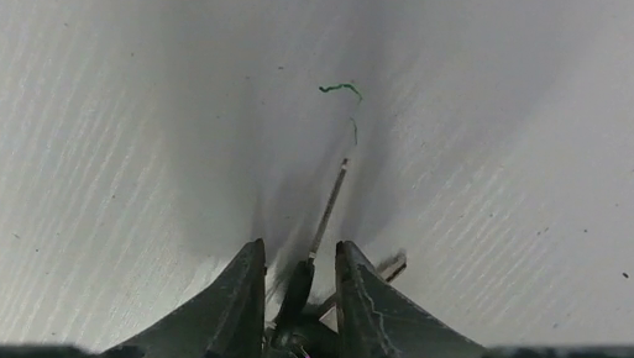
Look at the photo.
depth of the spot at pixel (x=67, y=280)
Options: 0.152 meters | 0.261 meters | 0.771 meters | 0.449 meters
0.152 meters
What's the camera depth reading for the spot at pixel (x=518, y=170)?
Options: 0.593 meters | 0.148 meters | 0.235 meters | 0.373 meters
0.148 meters
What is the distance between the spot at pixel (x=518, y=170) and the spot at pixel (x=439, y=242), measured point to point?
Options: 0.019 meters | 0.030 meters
0.030 meters
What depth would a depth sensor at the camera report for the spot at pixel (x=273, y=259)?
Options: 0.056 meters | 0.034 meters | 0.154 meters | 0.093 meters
0.154 meters
